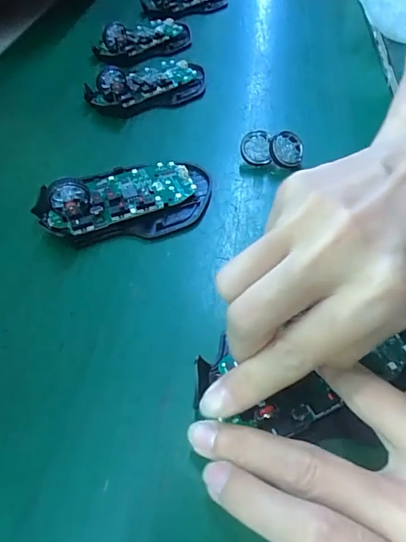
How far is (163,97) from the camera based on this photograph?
36.4 cm

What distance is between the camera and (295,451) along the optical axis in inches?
5.53

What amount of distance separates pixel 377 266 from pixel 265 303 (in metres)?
0.038

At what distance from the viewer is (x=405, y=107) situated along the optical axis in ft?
0.590

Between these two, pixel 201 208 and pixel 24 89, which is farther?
pixel 24 89

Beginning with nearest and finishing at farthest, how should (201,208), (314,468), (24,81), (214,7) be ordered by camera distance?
1. (314,468)
2. (201,208)
3. (24,81)
4. (214,7)

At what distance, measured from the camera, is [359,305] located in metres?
0.135

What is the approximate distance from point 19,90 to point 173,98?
0.197 m

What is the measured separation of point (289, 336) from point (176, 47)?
0.396 metres

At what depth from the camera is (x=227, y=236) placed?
265 mm

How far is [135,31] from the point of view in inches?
17.36

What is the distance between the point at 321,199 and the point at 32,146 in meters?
0.425

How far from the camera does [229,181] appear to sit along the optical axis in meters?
0.297

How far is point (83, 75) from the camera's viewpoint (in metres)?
0.438

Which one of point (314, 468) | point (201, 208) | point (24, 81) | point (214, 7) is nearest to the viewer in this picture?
point (314, 468)

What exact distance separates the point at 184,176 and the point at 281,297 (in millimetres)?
169

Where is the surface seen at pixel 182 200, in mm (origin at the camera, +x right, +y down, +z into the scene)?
(-14, -47, 276)

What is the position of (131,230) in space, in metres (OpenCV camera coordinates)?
(-0.046, -0.026, 0.264)

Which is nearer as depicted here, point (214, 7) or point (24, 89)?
point (24, 89)

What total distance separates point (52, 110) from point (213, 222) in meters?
0.301

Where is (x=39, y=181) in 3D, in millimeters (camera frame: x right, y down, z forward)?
(-195, -107, 490)

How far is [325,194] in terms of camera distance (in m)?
0.148

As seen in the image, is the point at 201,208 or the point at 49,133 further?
the point at 49,133
